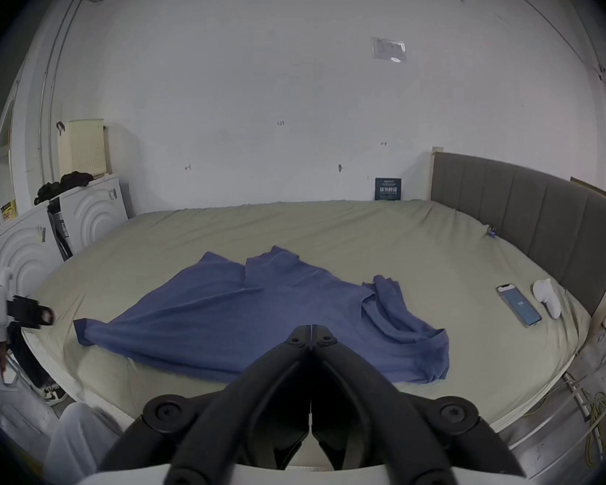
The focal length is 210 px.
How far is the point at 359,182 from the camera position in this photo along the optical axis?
1.205 m

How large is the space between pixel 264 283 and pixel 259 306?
75mm

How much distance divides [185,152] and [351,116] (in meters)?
1.066

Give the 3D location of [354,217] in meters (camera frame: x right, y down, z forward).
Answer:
(0.209, -0.102, 0.830)

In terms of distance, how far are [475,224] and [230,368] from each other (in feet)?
2.983

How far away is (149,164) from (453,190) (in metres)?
1.924

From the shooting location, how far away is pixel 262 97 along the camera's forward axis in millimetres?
1004

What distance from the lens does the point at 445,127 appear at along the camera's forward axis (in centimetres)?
99.7

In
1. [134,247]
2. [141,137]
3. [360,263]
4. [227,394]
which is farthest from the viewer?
[141,137]

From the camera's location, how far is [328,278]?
0.469 meters

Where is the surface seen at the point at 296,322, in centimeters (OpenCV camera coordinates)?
(-1.2, 14.6, 36.0)

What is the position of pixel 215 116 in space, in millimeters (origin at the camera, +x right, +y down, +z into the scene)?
(-545, -767, 1051)

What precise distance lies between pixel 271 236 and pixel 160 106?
1283mm

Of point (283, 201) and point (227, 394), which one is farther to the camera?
point (283, 201)

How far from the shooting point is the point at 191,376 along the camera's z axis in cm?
25.4

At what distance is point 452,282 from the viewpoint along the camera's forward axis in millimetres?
414

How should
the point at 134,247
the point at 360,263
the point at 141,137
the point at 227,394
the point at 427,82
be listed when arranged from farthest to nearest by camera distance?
the point at 141,137 → the point at 427,82 → the point at 134,247 → the point at 360,263 → the point at 227,394

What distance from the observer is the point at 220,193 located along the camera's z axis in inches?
49.66

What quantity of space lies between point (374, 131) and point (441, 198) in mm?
548

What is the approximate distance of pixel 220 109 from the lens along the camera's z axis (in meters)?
1.033

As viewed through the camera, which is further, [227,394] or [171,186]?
[171,186]

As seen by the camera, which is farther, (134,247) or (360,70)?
(360,70)

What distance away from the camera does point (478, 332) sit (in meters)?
0.276
